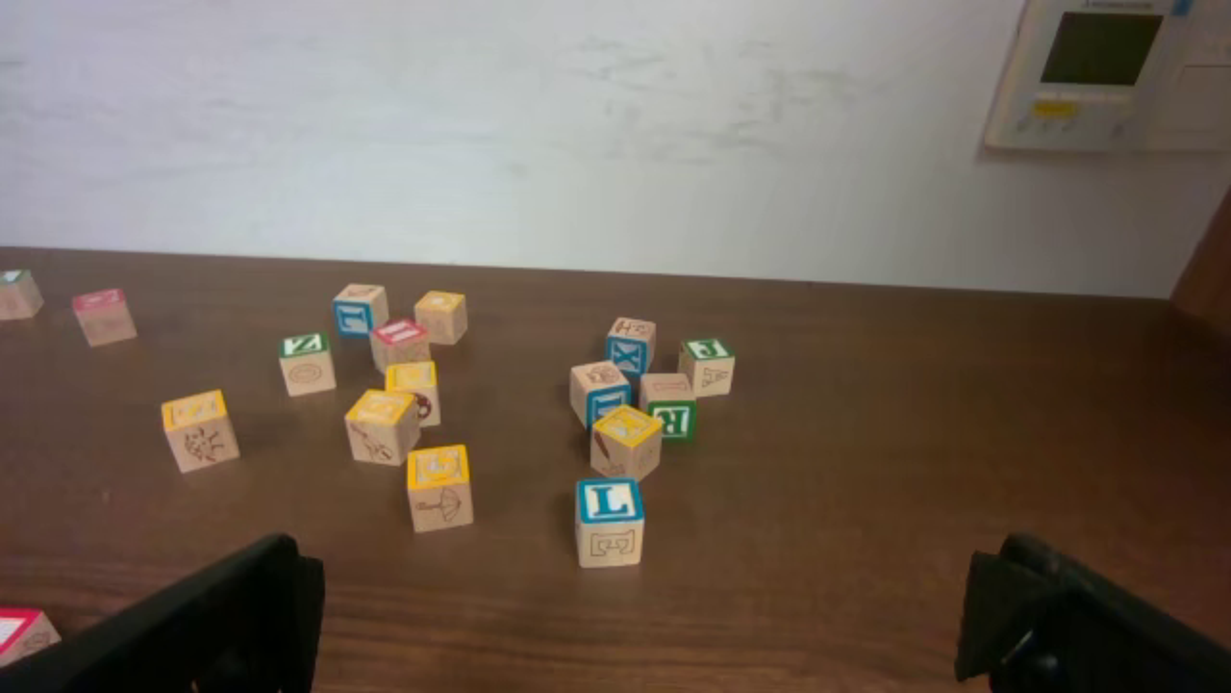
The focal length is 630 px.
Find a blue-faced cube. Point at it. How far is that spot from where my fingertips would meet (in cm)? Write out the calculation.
Where the fingertips would meet: at (608, 573), depth ≈ 9.5 cm
Blue-faced cube: at (601, 391), depth ≈ 40.0 cm
Ahead = object depth - fingertip depth = 40.0 - 9.5 = 30.5 cm
Right of the fingertips ≈ -0.5 cm
Down from the fingertips ≈ -0.5 cm
Total distance = √(ahead² + right² + down²) = √(30.5² + (-0.5)² + (-0.5)²) = 30.5 cm
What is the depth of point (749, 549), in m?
0.32
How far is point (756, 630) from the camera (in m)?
0.28
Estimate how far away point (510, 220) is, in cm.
62.2
